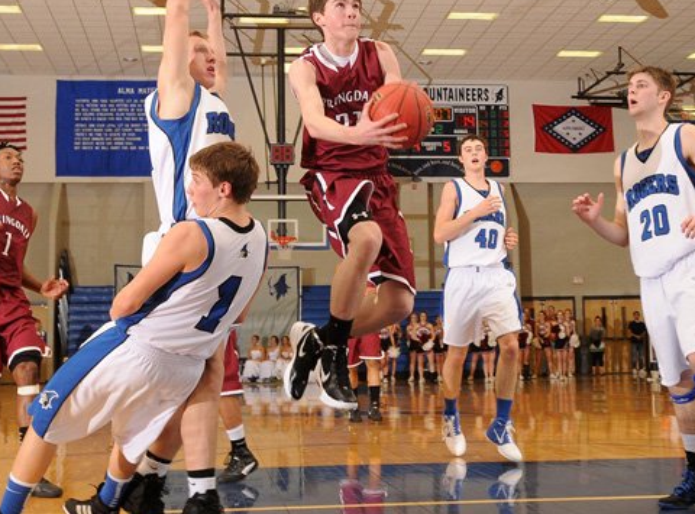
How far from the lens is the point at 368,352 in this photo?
28.5 ft

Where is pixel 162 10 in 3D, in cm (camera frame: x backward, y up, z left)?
(-1527, 422, 317)

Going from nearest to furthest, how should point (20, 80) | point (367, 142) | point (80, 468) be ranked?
point (367, 142), point (80, 468), point (20, 80)

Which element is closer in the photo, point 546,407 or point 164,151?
point 164,151

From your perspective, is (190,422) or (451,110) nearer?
(190,422)

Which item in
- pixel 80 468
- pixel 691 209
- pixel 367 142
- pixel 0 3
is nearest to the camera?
pixel 367 142

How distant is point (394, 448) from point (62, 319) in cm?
1356

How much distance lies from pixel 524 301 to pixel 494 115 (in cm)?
431

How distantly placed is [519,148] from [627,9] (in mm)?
4949

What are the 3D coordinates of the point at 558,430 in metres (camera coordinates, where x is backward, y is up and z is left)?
(-7.80, -1.50, -1.82)

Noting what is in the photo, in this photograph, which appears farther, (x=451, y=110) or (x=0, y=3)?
(x=451, y=110)

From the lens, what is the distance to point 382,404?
37.0ft

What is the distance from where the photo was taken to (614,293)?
2078 cm

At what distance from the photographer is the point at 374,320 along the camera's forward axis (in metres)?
4.36

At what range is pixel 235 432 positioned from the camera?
17.1 ft

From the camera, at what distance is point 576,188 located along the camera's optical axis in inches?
805

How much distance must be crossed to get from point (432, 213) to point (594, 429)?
12.7 m

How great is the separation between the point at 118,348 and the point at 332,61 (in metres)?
1.71

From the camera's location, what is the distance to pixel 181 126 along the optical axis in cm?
405

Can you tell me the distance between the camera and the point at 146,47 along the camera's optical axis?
1701 cm

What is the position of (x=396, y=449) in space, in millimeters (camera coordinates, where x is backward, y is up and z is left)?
(-6469, -1385, -348)

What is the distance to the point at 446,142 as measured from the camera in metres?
18.4

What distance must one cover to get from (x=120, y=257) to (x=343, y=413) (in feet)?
36.1
